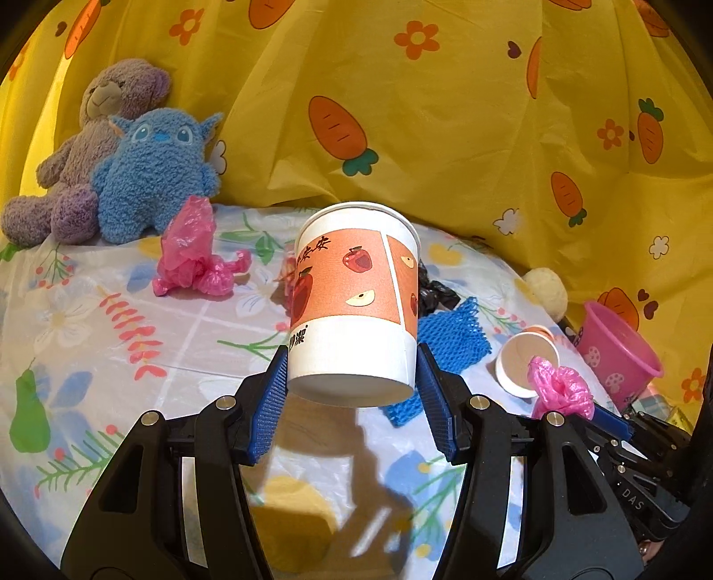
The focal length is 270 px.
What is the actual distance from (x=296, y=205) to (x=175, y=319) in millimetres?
292

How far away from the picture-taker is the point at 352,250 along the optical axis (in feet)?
0.372

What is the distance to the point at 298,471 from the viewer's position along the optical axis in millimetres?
141

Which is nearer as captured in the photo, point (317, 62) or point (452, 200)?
point (317, 62)

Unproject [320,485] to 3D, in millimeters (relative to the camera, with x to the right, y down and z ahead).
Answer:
(-21, 127, 137)

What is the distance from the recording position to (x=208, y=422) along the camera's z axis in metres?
0.063

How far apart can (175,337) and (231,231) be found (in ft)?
0.608

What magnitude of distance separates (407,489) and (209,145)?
0.489 m

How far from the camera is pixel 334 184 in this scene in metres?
0.482

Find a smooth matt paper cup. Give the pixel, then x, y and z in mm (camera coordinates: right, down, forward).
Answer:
(354, 304), at (0, 7, 100)

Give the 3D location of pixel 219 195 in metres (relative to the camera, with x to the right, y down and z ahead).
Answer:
(-0.215, -0.144, 0.385)

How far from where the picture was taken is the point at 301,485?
133 millimetres

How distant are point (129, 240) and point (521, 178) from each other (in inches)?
24.81

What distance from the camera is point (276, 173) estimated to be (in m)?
0.375

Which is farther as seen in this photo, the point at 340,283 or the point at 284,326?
the point at 284,326

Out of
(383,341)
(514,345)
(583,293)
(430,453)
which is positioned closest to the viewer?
(383,341)

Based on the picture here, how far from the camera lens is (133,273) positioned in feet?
0.749

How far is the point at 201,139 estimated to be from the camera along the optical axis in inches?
12.50
